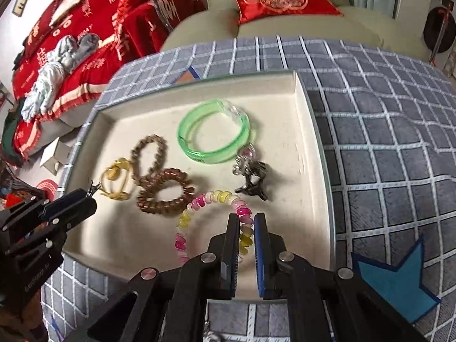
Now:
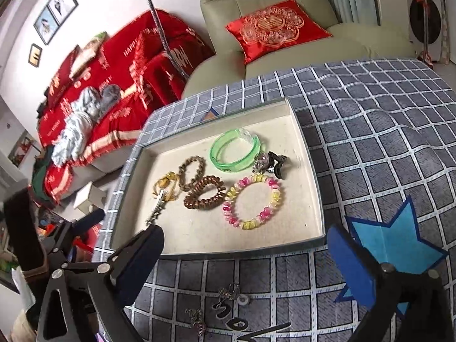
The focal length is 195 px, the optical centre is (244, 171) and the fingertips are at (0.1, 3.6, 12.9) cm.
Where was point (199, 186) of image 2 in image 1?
[158, 180]
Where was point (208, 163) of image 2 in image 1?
[173, 145]
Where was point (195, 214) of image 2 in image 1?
[151, 219]
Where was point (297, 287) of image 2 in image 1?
[281, 333]
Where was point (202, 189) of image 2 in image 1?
[163, 184]
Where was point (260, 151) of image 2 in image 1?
[247, 140]
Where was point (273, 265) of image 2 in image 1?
[253, 306]
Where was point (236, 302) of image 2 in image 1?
[205, 341]
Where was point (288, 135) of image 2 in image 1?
[290, 122]
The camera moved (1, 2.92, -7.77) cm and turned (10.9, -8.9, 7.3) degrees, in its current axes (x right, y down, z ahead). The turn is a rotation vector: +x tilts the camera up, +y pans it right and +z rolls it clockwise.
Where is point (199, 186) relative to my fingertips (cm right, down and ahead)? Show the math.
In image 1: (158, 180)
Lens distortion: small
Without the rotation = (158, 180) rotated by (-10.9, 8.9, -7.3) degrees = (194, 225)
Disparity in y = 225 - 186 = 39 px
Pixels from centre = 225 - 171 = 54 px
Depth = (focal length · move down - pixels from centre · move ahead) / disparity = (195 · 2.92 - 54 · (-7.77)) / 39 = (569.4 - (-419.58)) / 39 = 988.98 / 39 = 25.4 cm
Right of the camera ≈ -6.1 cm
Down from the camera ≈ 2.0 cm
Offset = (right, down, depth) - fingertips = (-6.1, 2.0, 25.4) - (0.1, 3.6, 12.9) = (-6.2, -1.6, 12.5) cm
If I closed now, would that point be between the fingertips? no
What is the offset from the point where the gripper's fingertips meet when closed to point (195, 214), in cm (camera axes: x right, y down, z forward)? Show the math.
In image 1: (151, 219)
Lens distortion: large, but it mostly cancels out here
Without the rotation = (151, 219) rotated by (-10.9, 8.9, -7.3) degrees = (190, 267)
Disparity in y = 267 - 214 = 53 px
Pixels from centre = 267 - 171 = 96 px
Depth = (focal length · move down - pixels from centre · move ahead) / disparity = (195 · 2.92 - 96 · (-7.77)) / 53 = (569.4 - (-745.92)) / 53 = 1315.32 / 53 = 24.8 cm
Right of the camera ≈ -6.5 cm
Down from the camera ≈ 5.8 cm
Offset = (right, down, depth) - fingertips = (-6.5, 5.8, 24.8) - (0.1, 3.6, 12.9) = (-6.6, 2.2, 11.9) cm
If I closed now, would that point be between the fingertips? no
